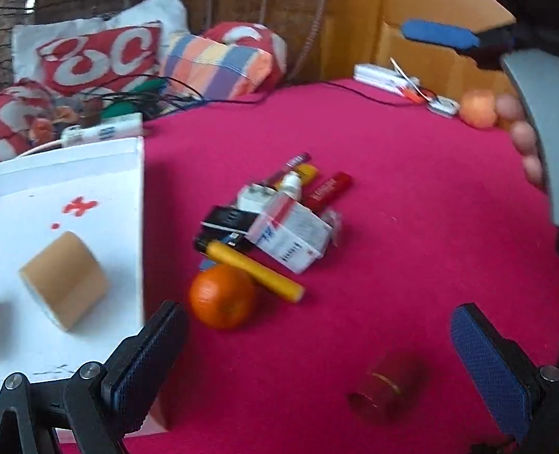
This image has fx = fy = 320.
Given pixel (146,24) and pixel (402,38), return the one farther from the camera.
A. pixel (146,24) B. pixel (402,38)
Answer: A
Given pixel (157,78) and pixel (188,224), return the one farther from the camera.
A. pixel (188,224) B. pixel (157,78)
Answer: B
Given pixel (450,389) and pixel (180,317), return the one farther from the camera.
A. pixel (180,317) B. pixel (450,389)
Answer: B
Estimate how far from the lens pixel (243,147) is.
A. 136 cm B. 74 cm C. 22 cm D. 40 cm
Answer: D
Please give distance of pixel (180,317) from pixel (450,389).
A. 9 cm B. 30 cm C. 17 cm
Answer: C
